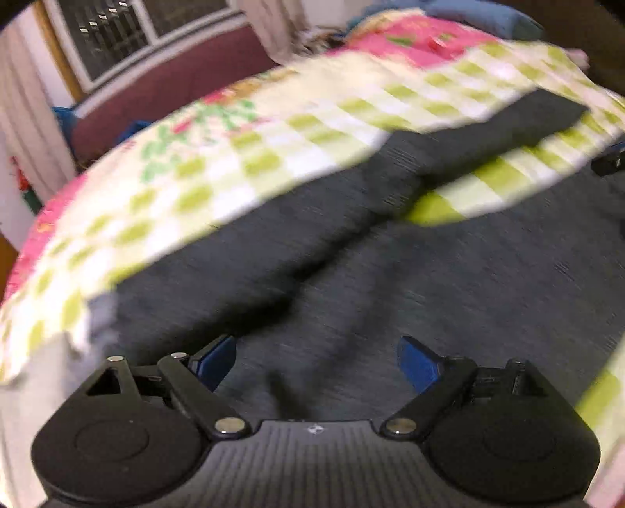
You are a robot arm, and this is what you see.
Checking: how far is the surface at <407, 423> from my camera right now?

Around 6.0 centimetres.

Figure out whether the surface at <349, 328> or the surface at <85, 214> is nearer the camera.

The surface at <349, 328>.

What distance is there between the surface at <171, 360> and the surface at <358, 383>?

Around 11.9 centimetres.

